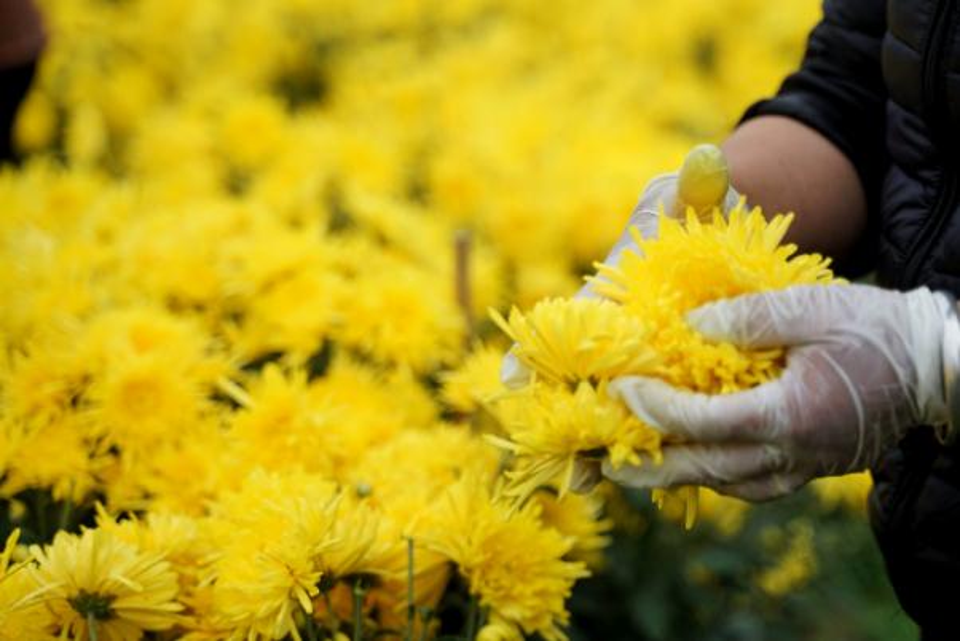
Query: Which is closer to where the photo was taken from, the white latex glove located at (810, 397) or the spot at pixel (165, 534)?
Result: the white latex glove located at (810, 397)
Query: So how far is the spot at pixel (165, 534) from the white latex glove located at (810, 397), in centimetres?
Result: 38.9 cm
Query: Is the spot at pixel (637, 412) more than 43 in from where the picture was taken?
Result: no
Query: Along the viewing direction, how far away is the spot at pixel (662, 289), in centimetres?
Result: 87.5 cm
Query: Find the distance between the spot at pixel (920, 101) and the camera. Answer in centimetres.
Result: 97.0 cm
